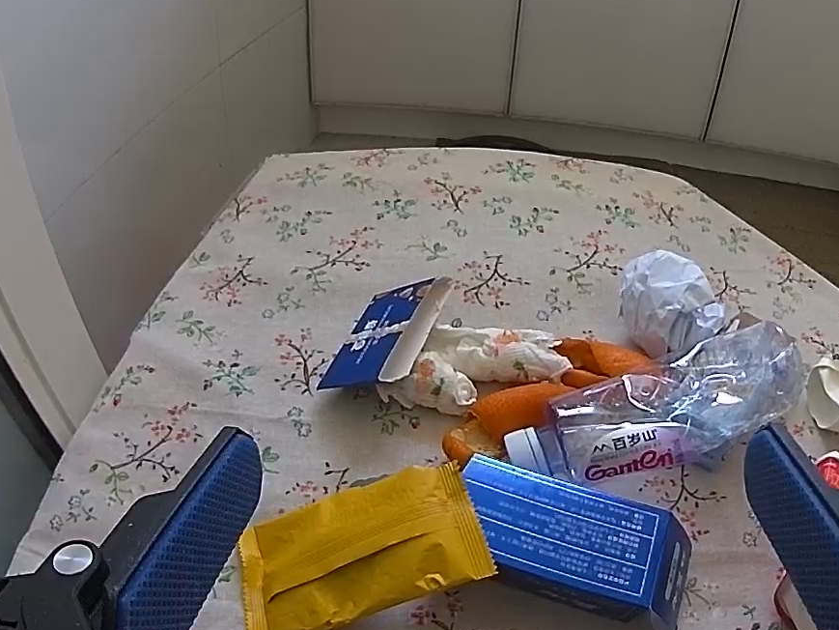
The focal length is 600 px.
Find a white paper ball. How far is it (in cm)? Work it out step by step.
Pixel: (664, 300)
Edges: (627, 337), (704, 273)
Size in pixels = sqrt((704 - 627)^2 + (337 - 273)^2) = 100 px
Real size: about 6.8 cm
Depth = focal length * real size / size in pixels = 600 * 6.8 / 100 = 40.8 cm
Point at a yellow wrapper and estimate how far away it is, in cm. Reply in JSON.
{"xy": [356, 556], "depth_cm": 24.3}
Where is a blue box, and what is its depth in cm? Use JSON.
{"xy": [578, 535], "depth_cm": 25.9}
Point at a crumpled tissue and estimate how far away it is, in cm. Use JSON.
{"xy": [488, 368], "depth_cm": 37.0}
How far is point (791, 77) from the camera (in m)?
1.055
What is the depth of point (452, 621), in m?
0.255
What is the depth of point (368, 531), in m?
0.250
